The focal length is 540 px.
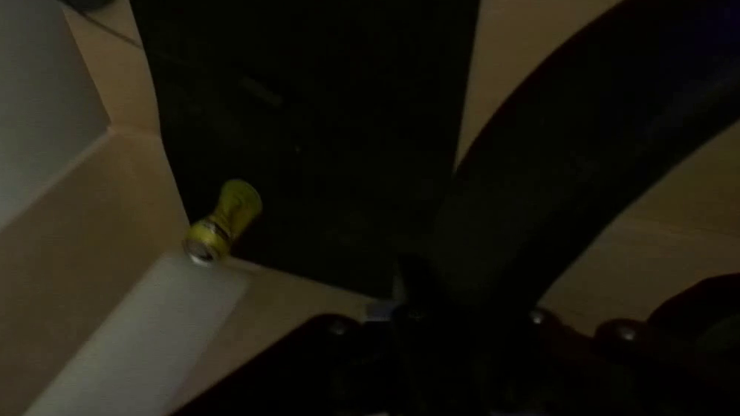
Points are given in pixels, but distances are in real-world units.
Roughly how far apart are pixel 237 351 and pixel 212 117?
346mm

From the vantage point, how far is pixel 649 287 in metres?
0.645

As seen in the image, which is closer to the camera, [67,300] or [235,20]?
[235,20]

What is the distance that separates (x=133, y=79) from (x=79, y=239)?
245 millimetres

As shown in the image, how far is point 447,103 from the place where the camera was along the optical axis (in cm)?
58.0

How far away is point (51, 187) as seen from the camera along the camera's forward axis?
2.334 ft

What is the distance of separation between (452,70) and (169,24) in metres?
0.338

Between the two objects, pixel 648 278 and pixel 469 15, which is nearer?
pixel 469 15

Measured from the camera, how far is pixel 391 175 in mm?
669

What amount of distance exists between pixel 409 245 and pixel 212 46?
351mm

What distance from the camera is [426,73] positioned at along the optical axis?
0.565 metres

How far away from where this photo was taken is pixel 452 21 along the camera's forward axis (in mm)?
522

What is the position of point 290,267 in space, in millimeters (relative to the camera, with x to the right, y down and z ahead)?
(-129, 97, 873)

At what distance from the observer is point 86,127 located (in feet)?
3.033

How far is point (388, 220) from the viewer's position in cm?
71.9

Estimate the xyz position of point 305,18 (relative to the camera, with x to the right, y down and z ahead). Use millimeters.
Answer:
(-67, -196, 572)

